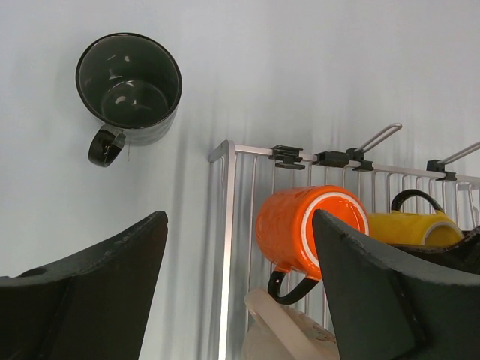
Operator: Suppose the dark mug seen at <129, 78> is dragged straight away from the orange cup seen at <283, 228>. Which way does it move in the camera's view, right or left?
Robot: left
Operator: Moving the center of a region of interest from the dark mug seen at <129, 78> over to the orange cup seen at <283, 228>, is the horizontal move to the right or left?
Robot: right
